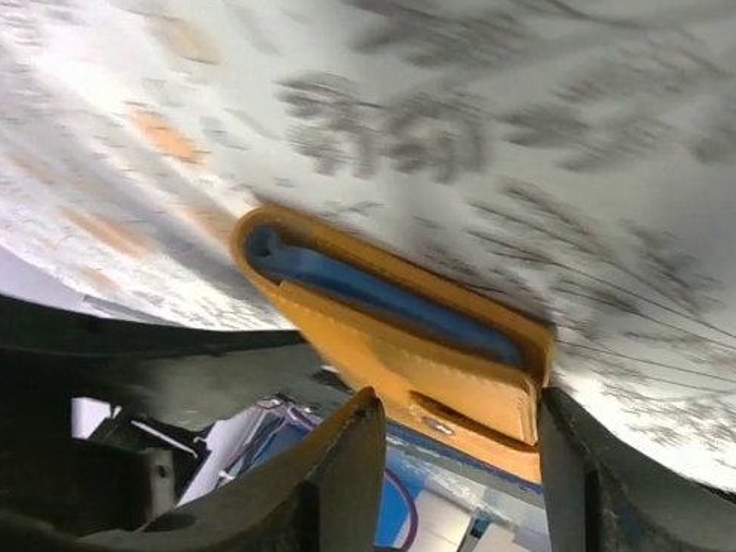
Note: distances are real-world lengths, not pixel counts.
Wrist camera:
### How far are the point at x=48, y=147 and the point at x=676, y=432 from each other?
203 millimetres.

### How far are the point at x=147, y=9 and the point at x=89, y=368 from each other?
149 millimetres.

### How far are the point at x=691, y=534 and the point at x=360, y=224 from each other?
93 millimetres.

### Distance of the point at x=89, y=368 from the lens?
224 millimetres.

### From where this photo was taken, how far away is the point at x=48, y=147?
221 millimetres.

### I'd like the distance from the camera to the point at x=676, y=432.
145 millimetres.

